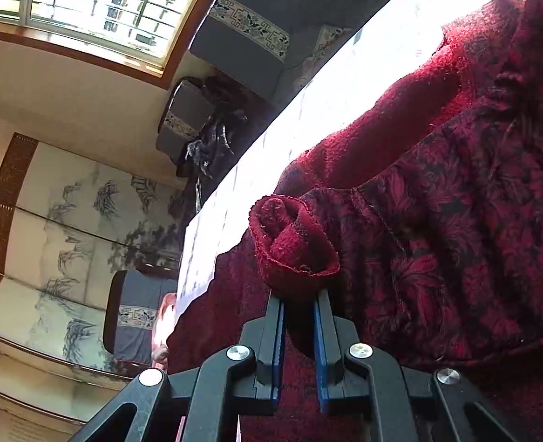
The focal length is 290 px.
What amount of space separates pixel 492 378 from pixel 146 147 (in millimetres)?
1980

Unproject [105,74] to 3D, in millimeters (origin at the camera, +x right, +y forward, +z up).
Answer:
(-978, 1306, 835)

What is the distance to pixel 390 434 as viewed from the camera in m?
0.04

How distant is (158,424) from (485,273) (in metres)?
0.12

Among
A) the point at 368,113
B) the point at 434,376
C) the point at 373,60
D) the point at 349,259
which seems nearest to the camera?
the point at 434,376

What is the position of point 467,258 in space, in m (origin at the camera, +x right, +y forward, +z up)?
(0.079, 0.097, -0.015)

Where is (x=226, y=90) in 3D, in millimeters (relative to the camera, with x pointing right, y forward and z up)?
(-235, 1310, 642)

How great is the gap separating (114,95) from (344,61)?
5.329 feet

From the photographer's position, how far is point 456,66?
0.14 metres

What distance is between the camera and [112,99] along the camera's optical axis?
143.8 centimetres

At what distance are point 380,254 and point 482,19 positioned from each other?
0.600 ft

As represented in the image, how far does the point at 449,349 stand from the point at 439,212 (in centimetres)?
6.1

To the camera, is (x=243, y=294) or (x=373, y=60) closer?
(x=373, y=60)

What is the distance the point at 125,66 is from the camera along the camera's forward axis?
4.241ft

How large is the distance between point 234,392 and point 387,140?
180mm

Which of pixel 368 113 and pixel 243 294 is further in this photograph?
pixel 243 294

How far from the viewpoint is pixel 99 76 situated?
51.45 inches

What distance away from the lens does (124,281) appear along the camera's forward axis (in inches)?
57.60

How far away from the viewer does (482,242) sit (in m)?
0.09

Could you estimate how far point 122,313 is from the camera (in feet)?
4.57

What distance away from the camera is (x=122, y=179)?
6.062 feet

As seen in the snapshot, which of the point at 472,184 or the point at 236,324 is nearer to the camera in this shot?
the point at 472,184

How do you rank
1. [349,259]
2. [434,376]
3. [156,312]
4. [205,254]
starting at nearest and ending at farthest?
[434,376], [349,259], [205,254], [156,312]
